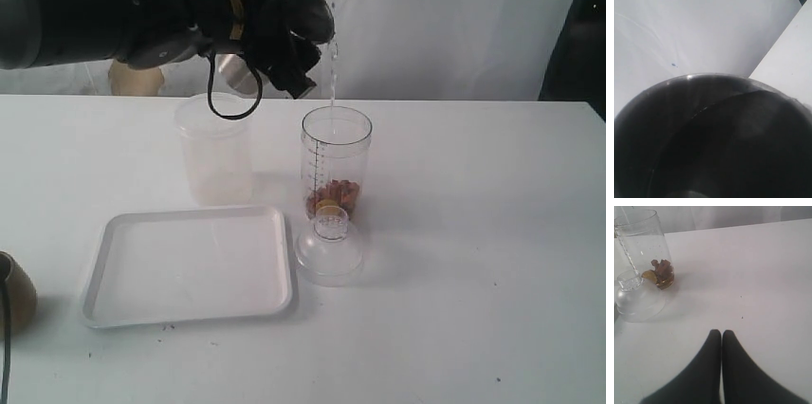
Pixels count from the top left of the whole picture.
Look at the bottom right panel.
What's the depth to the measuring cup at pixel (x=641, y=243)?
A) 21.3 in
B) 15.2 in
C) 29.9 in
B
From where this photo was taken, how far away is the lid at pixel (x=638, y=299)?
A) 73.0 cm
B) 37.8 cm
B
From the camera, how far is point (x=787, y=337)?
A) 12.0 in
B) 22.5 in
A
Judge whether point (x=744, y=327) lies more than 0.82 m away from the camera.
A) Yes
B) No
B
